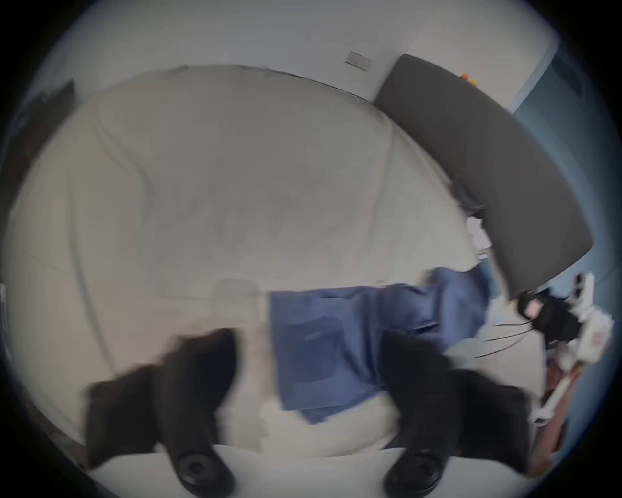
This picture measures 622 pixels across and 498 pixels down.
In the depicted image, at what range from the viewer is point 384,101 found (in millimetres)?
1007

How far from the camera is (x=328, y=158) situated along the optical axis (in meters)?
0.377

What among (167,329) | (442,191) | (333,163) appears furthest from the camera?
(442,191)

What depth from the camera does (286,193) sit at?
28.8 cm

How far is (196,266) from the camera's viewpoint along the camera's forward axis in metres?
0.193

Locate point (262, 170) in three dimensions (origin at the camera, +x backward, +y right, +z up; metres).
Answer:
(-0.297, -0.085, 0.139)

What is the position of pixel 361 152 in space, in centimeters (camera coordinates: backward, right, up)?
(-44.6, 13.6, 26.4)

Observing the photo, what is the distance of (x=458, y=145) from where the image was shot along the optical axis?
0.614 meters

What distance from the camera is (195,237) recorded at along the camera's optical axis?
8.17 inches

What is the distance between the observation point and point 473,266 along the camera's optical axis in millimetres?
368

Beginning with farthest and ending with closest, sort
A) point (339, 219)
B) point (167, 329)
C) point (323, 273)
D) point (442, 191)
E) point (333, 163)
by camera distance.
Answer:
point (442, 191) → point (333, 163) → point (339, 219) → point (323, 273) → point (167, 329)

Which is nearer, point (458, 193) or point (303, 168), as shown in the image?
point (303, 168)

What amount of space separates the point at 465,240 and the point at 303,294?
0.529 m

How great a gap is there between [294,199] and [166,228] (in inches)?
7.79

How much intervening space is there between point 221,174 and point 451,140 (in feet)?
3.379

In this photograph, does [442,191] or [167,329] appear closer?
[167,329]

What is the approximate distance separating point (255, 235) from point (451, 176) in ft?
3.152

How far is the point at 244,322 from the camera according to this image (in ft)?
0.606

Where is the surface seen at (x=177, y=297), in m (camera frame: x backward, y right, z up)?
(-0.169, -0.153, -0.054)

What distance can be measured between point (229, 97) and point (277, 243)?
557mm

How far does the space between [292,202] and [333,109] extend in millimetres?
582

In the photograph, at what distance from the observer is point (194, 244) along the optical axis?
0.667ft

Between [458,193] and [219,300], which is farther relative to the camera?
[458,193]
